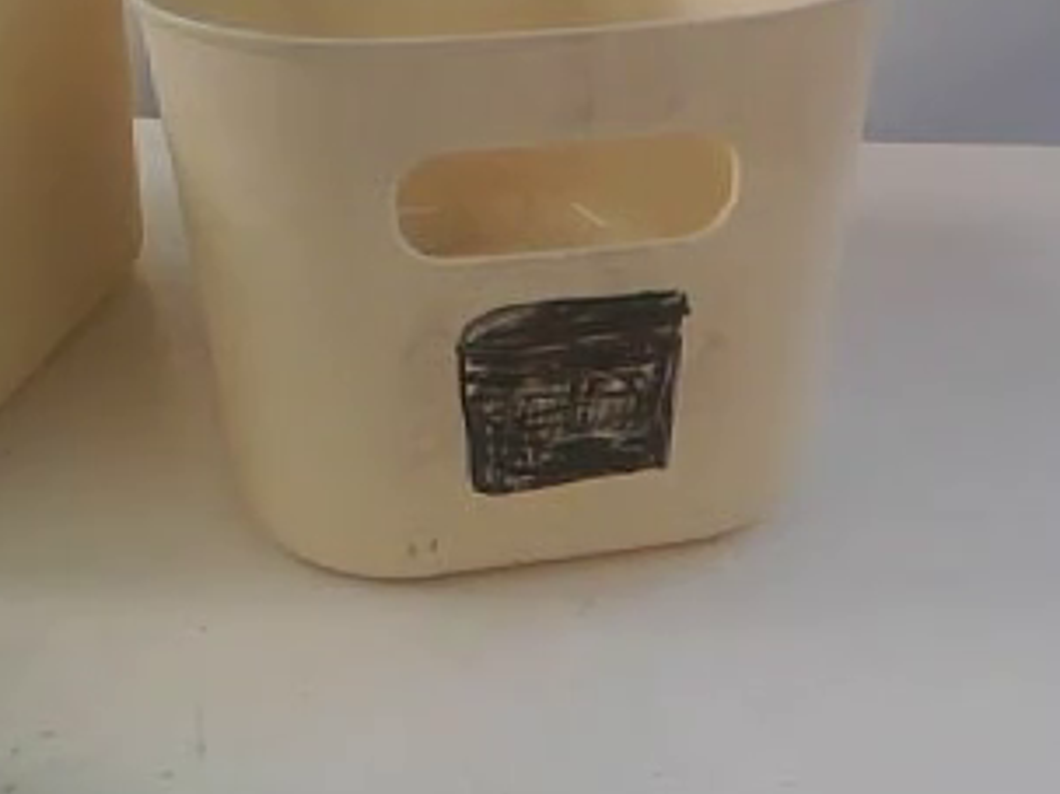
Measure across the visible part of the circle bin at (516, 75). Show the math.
True span ≈ 15.4 cm
Opposite edges: (183, 194), (844, 194)
Span in the image = 844 − 183 = 661 px
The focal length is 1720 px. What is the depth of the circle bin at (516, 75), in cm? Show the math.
Depth = focal length × true span / span in the image = 1720 × 15.4 / 661 = 40.1 cm
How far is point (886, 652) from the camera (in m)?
0.43
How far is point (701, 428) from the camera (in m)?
0.44
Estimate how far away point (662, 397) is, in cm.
43.0
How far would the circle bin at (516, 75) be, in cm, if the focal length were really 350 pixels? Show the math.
Depth = focal length × true span / span in the image = 350 × 15.4 / 661 = 8.2 cm
